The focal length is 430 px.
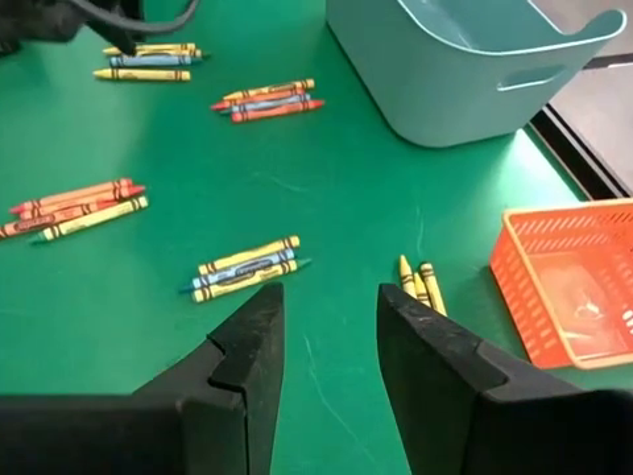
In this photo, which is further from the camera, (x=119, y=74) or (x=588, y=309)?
(x=119, y=74)

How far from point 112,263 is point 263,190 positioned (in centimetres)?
13.1

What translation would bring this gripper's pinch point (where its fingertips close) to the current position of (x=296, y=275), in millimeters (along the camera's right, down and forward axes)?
(-21, 11, 217)

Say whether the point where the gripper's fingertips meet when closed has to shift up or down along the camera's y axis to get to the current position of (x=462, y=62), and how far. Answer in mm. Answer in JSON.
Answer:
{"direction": "up", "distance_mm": 142}

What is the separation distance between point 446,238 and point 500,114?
12.2 centimetres

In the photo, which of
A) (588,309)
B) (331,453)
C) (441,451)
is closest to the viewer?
(441,451)

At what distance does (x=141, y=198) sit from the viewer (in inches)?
13.24

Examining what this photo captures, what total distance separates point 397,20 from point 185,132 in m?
0.203

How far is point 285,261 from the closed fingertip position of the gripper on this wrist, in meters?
0.217

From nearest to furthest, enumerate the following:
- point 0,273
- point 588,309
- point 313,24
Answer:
point 0,273
point 588,309
point 313,24

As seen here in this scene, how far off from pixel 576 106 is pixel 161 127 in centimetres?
200.0

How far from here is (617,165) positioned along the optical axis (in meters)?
1.715

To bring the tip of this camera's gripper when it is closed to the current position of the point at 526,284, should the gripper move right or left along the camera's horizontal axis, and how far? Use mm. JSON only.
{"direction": "right", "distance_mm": 140}

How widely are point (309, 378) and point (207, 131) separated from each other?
23.7cm

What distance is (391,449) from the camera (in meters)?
0.272

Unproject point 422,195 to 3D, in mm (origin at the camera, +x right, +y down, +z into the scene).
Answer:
(93, -37, 383)

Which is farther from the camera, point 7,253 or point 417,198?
point 417,198

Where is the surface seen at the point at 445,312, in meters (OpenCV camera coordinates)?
(0.095, 0.055, 0.323)

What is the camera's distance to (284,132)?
40.1cm

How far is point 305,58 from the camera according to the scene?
0.462m

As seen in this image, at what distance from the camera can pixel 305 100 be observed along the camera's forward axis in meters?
0.419

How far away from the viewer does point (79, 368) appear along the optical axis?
0.270 meters

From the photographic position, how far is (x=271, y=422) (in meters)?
0.082

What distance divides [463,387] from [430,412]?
0.014 metres

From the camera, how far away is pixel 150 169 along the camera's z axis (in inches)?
14.16

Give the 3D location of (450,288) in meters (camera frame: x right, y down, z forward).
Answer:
(0.103, 0.039, 0.337)

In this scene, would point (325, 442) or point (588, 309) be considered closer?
point (325, 442)
